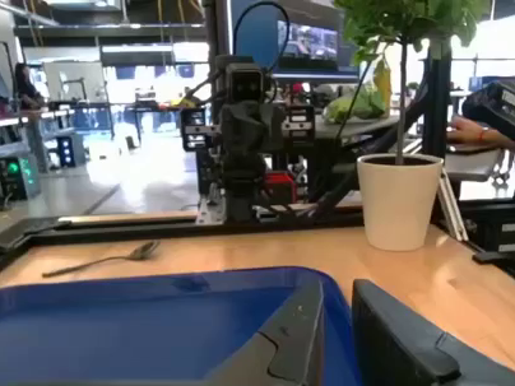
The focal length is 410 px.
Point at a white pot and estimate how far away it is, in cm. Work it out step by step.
Pixel: (399, 186)
Edge pixels: (363, 202), (434, 202)
Size in the image = 434 - 363 = 71 px
True size ≈ 10.6 cm
Distance = focal length · true size / size in the image = 410 · 10.6 / 71 = 61.2 cm
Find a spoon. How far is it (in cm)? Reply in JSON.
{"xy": [138, 255], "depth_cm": 64.3}
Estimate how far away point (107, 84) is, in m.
5.27
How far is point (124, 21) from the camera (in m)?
5.21
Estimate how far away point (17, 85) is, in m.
4.92
